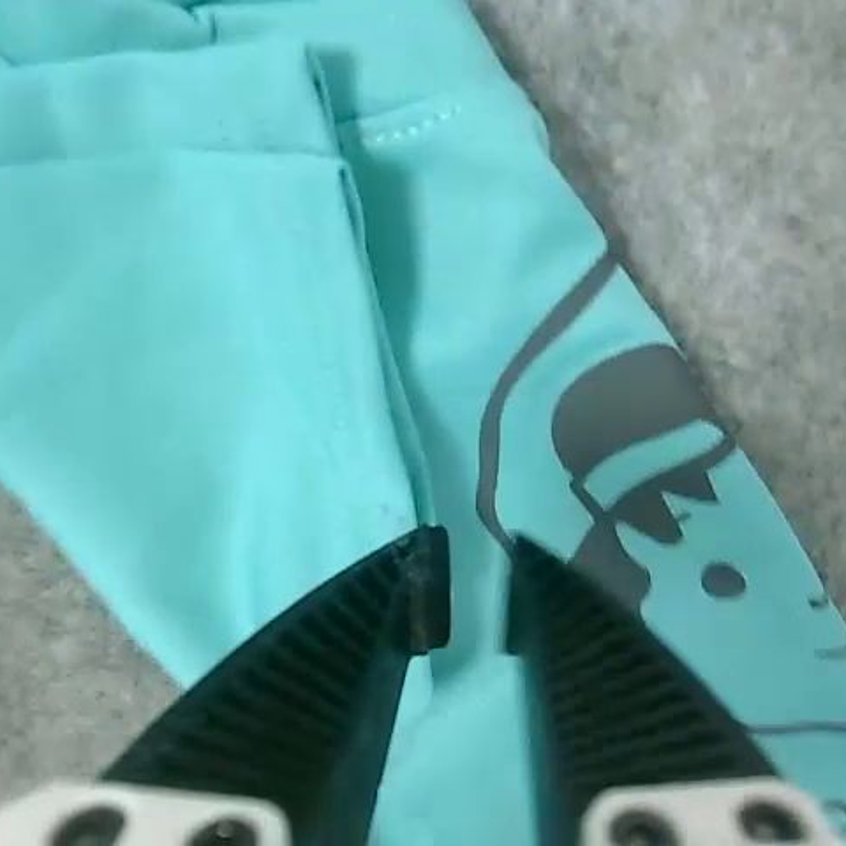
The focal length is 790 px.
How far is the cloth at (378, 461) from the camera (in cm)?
16.0
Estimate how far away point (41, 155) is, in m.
0.14
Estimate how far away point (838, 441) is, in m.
0.18
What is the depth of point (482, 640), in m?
0.17
